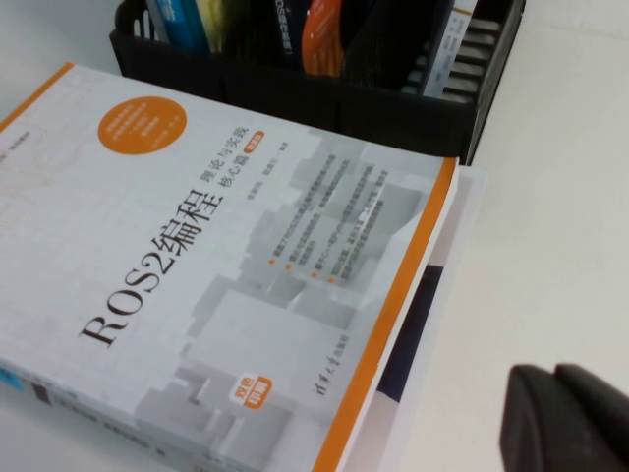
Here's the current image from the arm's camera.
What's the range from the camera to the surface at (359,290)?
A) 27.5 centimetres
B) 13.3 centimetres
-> A
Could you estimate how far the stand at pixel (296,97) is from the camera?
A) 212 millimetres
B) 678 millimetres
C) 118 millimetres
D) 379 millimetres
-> D
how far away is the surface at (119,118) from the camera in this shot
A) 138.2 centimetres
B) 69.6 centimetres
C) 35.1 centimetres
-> C
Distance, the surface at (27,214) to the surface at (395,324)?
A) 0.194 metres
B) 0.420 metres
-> A
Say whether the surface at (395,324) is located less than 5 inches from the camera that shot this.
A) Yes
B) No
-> B
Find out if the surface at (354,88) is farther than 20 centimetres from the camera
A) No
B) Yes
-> B
